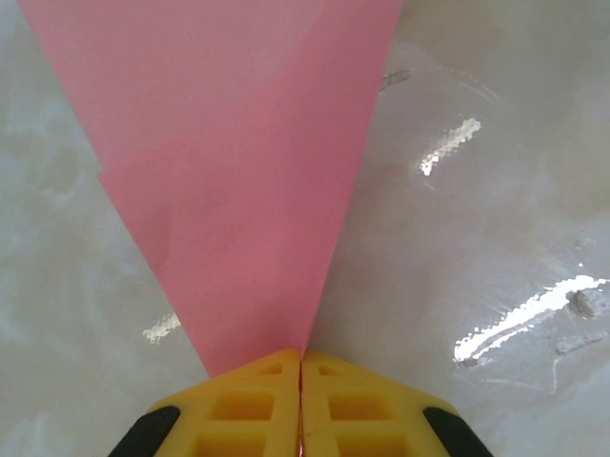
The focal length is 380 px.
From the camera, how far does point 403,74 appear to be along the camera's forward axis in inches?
3.41

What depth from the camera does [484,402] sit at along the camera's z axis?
9.1 cm

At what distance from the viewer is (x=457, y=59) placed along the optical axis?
8.5 cm

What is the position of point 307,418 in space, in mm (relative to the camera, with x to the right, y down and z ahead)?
(1, 31, 61)

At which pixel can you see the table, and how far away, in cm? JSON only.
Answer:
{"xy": [496, 143], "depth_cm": 8.5}

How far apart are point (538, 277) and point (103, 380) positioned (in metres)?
0.116

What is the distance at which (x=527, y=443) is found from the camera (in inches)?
3.55

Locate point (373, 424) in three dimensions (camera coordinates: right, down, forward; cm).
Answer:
(1.2, 3.1, 5.9)

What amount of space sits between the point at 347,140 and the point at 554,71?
48 millimetres

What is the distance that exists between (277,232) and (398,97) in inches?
1.69

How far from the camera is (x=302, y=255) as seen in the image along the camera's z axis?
93 mm

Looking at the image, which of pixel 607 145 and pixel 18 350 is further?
pixel 18 350

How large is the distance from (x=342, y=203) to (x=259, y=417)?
50 millimetres

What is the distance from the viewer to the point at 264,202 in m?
0.093

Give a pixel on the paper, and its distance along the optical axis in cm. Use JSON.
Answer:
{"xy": [238, 181], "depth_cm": 9.3}

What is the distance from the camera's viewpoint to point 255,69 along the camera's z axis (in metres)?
0.090

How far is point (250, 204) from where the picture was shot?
9.3cm
